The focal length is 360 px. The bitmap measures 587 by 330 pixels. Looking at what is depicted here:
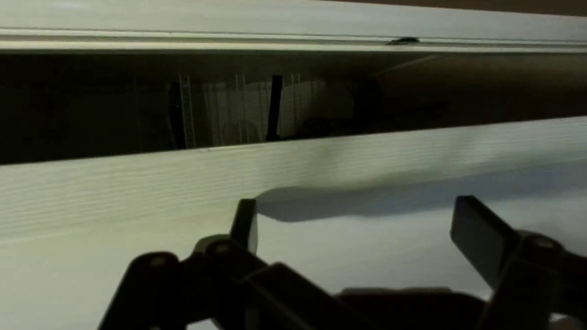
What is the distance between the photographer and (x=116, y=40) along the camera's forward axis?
0.534m

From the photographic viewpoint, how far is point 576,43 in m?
0.947

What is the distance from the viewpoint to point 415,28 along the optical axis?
0.745 m

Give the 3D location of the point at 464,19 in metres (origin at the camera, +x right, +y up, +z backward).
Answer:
(0.365, 0.312, -0.790)

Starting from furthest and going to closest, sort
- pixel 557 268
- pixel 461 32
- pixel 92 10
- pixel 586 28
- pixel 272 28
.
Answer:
pixel 586 28
pixel 461 32
pixel 272 28
pixel 92 10
pixel 557 268

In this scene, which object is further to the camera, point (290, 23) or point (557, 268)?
point (290, 23)

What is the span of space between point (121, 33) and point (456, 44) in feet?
2.209

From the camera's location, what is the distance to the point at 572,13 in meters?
0.920

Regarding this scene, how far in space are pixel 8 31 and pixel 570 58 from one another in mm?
1245

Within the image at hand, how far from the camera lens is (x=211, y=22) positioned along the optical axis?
0.584 m

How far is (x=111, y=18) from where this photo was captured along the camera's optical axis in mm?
523

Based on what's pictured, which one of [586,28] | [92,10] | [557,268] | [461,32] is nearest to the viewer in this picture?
[557,268]

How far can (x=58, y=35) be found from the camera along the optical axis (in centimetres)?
50.3

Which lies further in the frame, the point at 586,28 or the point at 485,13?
the point at 586,28

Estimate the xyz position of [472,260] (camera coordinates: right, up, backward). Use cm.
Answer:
(7.0, -3.8, -14.5)

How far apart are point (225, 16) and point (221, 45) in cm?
4.6

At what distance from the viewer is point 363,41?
72.1cm

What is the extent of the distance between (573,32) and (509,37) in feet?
0.736

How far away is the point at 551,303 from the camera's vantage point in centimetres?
8.5

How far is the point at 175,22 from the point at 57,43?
167mm

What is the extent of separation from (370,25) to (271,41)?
200 millimetres

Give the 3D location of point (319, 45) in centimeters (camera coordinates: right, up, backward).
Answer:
(4.8, 22.4, -68.6)
